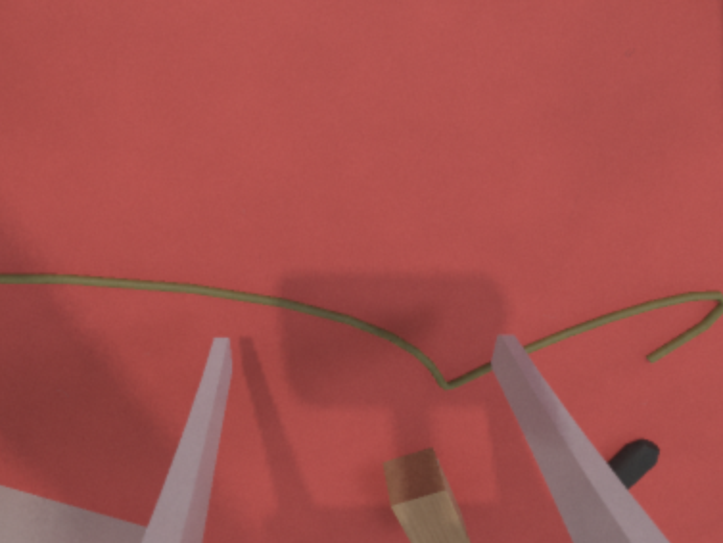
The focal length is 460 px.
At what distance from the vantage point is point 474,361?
0.613 feet

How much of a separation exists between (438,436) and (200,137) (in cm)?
15.6

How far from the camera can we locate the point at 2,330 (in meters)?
0.15

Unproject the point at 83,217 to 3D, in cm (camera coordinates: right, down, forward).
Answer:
(-8.7, -1.7, 13.4)

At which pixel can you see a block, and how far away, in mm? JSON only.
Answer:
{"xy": [426, 507], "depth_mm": 199}

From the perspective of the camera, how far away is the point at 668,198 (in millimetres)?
159

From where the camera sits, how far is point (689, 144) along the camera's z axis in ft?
0.49

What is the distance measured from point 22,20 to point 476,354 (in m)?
0.18

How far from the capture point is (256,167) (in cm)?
13.3

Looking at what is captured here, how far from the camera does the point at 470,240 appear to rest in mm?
157

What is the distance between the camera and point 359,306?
16.6 cm

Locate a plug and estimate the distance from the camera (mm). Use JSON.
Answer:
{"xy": [633, 461], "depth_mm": 218}

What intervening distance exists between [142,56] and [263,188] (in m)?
0.05

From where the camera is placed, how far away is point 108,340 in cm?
16.0

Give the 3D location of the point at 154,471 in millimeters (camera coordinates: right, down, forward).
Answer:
(-89, 84, 198)
